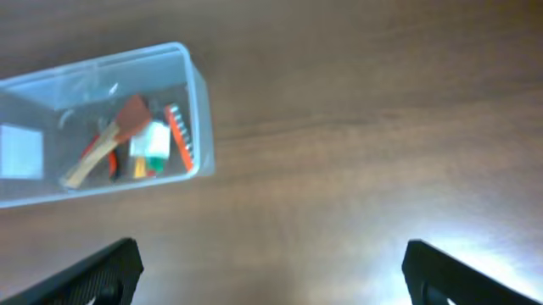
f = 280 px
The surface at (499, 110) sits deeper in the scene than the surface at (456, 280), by 32.0 cm.
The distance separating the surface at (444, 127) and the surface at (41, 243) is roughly 67.2 cm.
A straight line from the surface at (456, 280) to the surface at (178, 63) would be 41.2 cm long.
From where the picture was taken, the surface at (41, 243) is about 46.4 cm away.
